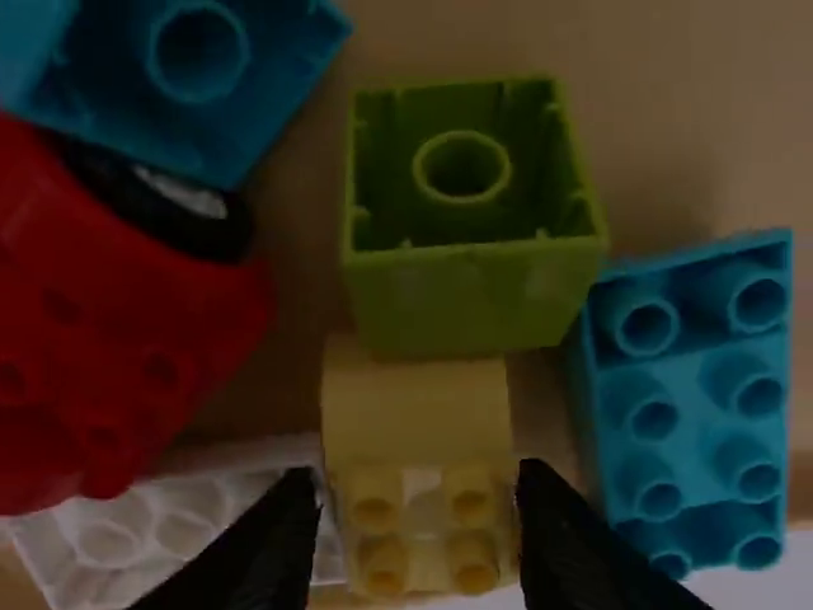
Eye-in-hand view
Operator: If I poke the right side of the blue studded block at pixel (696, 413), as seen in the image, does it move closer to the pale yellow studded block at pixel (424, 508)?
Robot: Yes
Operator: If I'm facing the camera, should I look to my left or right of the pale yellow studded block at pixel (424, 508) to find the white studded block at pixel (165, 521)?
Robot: Right
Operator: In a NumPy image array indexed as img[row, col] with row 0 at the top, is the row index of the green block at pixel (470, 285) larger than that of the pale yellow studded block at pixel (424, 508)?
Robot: No
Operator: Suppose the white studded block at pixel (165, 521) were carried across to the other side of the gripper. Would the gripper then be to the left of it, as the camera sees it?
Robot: Yes
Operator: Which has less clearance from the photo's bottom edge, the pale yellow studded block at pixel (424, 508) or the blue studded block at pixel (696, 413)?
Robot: The pale yellow studded block
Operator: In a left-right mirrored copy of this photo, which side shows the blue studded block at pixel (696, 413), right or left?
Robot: Left
